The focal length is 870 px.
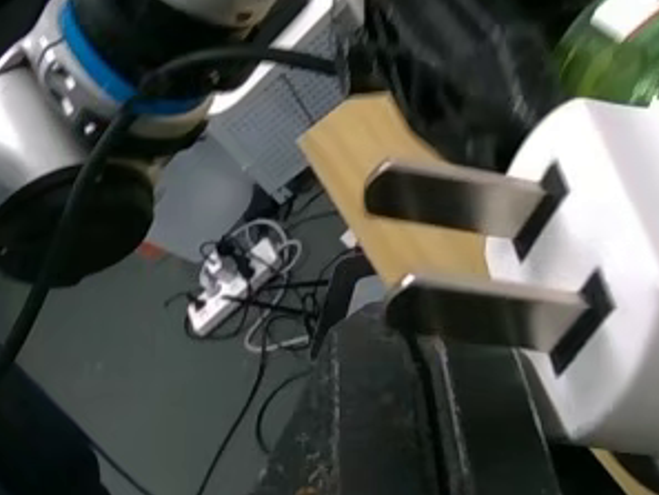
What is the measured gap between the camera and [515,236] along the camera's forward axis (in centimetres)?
8.1

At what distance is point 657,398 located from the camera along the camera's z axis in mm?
64

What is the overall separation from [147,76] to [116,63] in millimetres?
11

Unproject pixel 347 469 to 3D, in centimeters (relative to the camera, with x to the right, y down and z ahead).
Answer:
(0.1, 1.6, 6.4)

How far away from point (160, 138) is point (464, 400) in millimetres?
269

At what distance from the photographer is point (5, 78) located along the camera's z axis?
31.4 centimetres

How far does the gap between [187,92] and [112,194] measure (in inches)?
2.10

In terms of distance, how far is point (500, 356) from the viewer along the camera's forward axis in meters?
0.073

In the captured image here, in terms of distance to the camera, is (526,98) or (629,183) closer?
(629,183)

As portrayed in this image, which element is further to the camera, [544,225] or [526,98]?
[526,98]

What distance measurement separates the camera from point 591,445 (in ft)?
0.229

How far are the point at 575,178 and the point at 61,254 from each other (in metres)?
0.276

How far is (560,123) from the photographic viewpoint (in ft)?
0.251

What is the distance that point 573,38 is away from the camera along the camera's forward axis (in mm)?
128

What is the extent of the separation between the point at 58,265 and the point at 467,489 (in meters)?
0.284

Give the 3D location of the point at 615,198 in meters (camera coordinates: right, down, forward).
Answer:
(0.022, -0.004, 0.067)

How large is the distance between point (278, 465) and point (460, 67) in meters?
0.076

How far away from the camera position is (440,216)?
0.264 ft

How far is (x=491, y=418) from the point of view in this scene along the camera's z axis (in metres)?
0.067

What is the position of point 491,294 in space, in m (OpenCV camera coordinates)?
(0.013, 0.004, 0.069)
